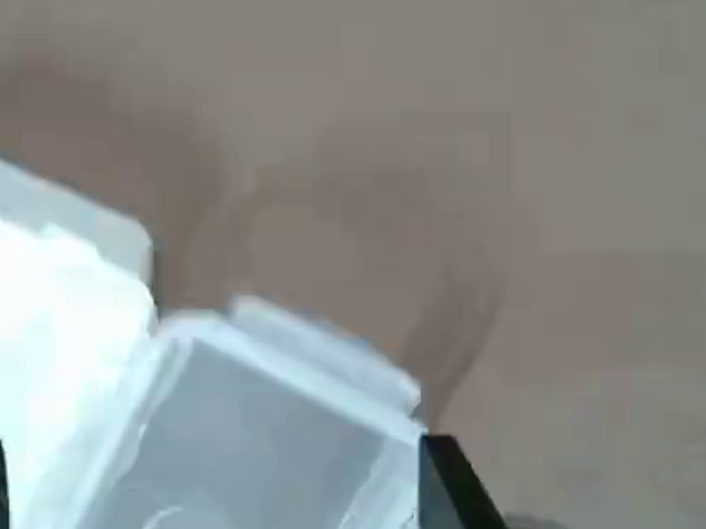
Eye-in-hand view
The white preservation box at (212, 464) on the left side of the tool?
yes

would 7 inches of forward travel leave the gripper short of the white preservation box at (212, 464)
yes

